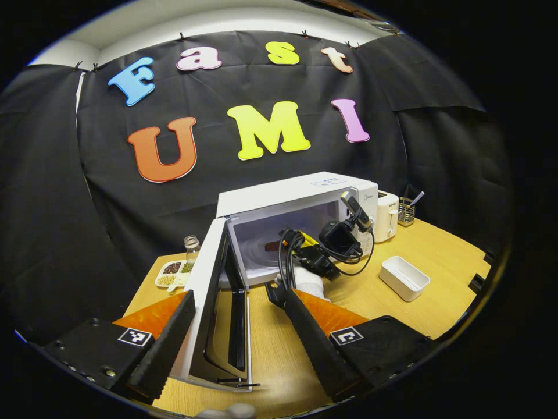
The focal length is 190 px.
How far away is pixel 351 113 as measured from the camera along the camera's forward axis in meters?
0.824

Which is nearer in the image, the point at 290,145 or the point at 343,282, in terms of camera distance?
the point at 343,282

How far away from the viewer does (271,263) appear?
1.600 ft

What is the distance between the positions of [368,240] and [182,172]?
2.351ft

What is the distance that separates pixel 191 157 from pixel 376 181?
3.099 feet

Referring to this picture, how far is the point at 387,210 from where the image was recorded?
1.675 ft

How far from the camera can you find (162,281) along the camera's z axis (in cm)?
45.5

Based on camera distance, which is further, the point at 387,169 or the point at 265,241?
the point at 387,169

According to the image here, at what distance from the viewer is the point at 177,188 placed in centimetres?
66.6

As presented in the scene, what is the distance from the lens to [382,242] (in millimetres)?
566

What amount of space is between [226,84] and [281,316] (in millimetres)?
990

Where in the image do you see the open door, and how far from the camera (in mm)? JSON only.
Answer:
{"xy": [208, 302], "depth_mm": 149}

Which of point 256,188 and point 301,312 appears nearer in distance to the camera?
point 301,312

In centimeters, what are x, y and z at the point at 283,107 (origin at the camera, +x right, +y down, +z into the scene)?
(4.7, -54.0, 75.9)

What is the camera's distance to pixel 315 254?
0.299 metres

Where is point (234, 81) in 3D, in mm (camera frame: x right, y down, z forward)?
(-167, -677, 649)

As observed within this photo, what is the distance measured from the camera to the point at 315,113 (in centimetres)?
80.2

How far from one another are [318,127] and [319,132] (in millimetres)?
32
